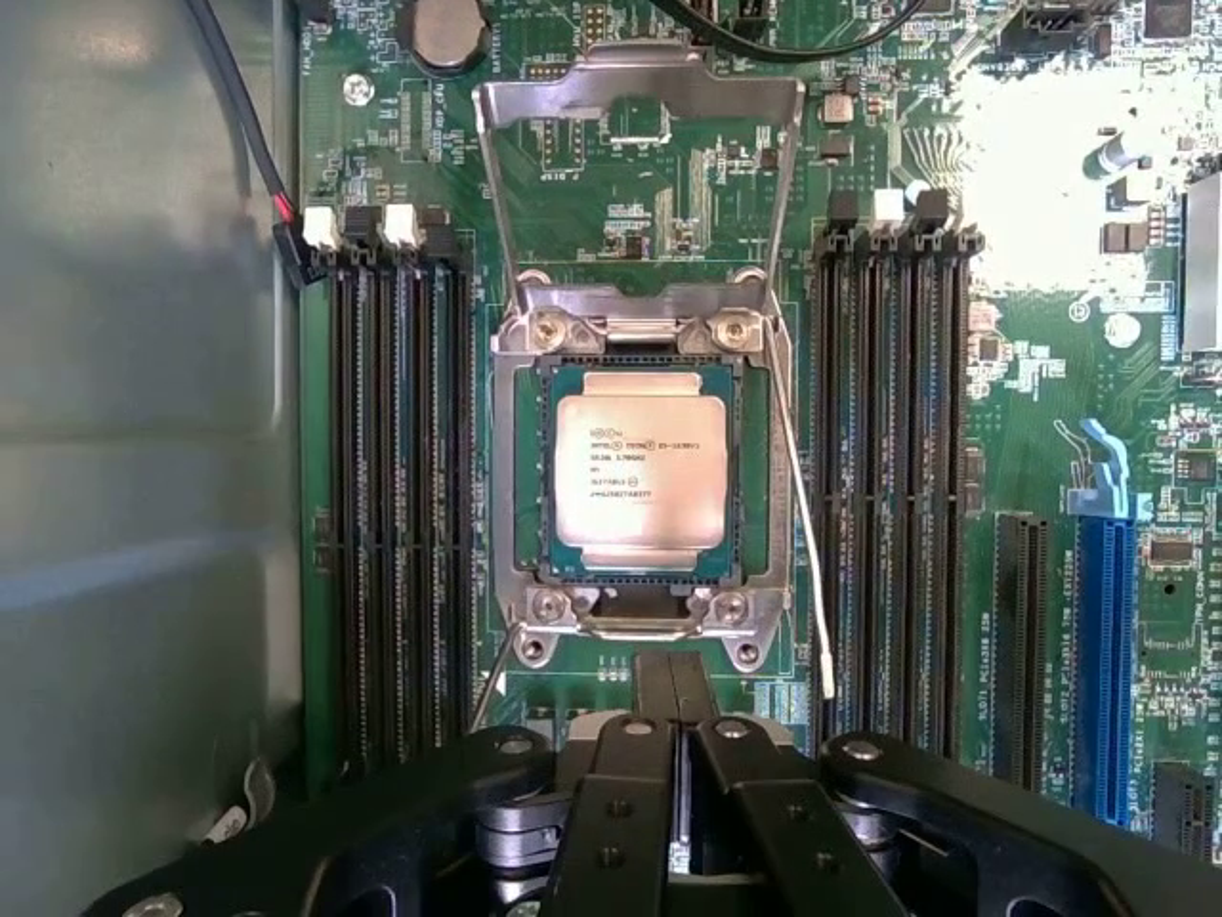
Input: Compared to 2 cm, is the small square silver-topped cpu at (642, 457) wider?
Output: yes
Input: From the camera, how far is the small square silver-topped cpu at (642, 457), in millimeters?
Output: around 188 mm
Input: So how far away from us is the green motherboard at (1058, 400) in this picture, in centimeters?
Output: around 19.0 cm
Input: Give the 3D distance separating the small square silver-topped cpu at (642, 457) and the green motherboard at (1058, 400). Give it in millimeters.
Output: around 107 mm
